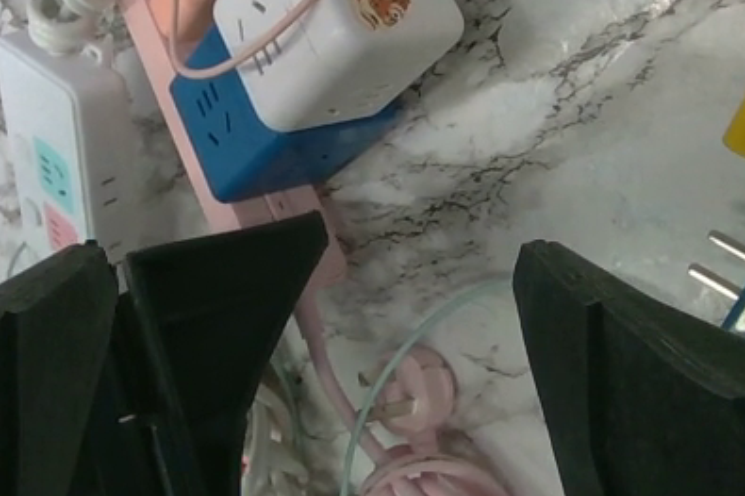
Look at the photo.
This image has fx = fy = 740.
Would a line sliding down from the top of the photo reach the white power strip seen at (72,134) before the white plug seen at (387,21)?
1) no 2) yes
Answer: 1
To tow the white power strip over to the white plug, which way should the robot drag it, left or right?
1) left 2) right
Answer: 2
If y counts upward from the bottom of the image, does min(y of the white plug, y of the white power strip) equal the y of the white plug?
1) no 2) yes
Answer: 1
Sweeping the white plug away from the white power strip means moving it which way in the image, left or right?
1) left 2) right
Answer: 2
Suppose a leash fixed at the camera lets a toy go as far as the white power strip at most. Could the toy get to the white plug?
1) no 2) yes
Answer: 2
